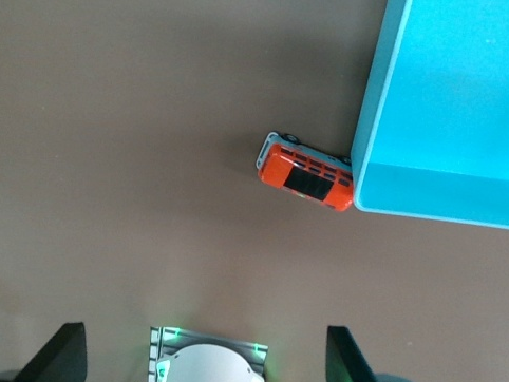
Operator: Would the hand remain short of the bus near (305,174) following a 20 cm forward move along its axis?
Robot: Yes.
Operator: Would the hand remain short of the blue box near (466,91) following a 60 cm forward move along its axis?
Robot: No.
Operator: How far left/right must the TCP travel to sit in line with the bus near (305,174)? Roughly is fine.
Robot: Close to 9 cm right.
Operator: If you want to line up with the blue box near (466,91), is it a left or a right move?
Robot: Right, I think.
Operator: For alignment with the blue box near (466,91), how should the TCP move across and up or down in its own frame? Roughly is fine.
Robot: It's 26 cm right and 13 cm up in the gripper's frame.
